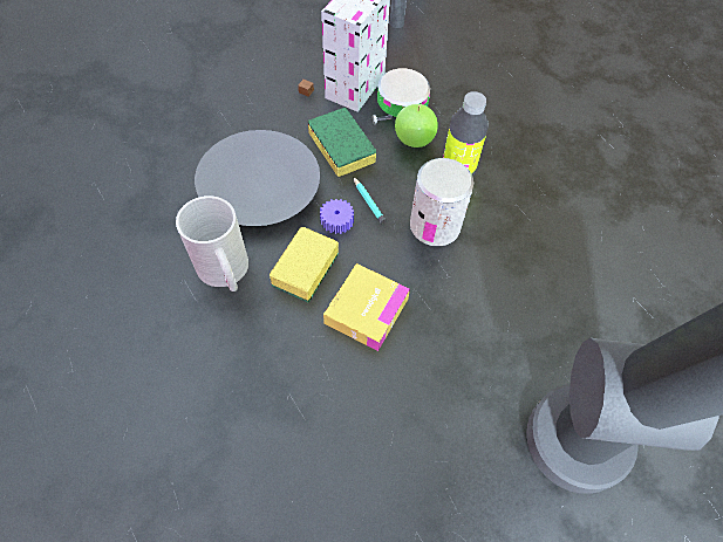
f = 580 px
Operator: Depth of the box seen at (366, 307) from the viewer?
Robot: The box seen at (366, 307) sits about 74.8 cm away.
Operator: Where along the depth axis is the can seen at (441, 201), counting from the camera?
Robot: It's about 74.1 cm away.
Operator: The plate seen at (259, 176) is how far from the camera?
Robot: 88.5 cm.
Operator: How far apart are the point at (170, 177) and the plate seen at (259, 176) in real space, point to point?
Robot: Around 12.9 cm, point to point.
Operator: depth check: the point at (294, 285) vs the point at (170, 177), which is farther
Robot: The farther one is the point at (170, 177).
